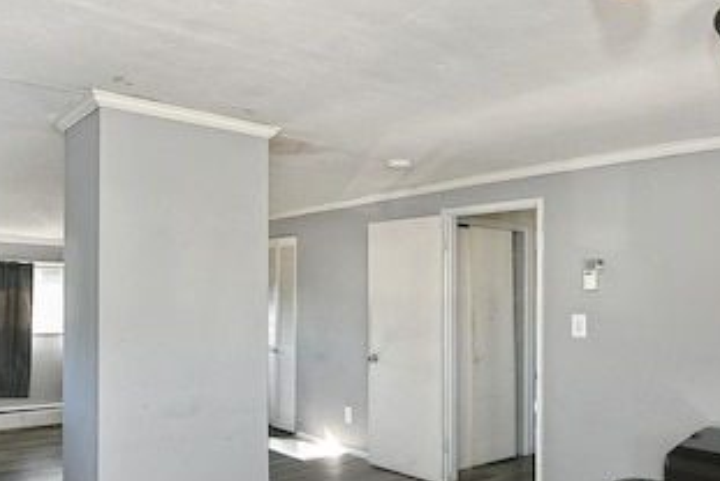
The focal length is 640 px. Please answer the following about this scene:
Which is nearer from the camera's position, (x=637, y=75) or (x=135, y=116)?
(x=637, y=75)

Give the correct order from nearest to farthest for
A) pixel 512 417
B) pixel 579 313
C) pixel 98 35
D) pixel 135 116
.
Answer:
pixel 98 35, pixel 135 116, pixel 579 313, pixel 512 417

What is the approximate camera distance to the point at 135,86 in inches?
110

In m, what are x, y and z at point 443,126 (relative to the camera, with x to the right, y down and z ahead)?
(0.44, -0.56, 3.22)

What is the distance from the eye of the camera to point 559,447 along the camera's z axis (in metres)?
3.80

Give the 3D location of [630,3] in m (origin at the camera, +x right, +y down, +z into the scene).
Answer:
(0.79, -0.67, 1.83)

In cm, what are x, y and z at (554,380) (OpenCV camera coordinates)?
(125, 90, 386)

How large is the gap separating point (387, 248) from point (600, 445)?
2.25 meters

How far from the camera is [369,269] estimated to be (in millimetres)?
5263

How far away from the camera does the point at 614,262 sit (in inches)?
142

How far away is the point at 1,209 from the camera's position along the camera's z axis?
230 inches

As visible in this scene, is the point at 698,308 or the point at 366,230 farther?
the point at 366,230

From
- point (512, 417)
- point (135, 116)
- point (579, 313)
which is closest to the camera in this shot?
point (135, 116)

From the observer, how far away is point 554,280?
12.9ft

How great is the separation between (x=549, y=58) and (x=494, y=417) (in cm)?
355

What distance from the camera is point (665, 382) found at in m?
3.29

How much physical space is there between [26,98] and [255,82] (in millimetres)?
1057

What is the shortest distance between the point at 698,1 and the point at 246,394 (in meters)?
2.57

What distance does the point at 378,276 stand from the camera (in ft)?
17.0

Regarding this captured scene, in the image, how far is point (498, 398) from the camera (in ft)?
16.8

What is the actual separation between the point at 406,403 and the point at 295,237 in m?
2.16

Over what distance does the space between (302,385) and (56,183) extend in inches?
107
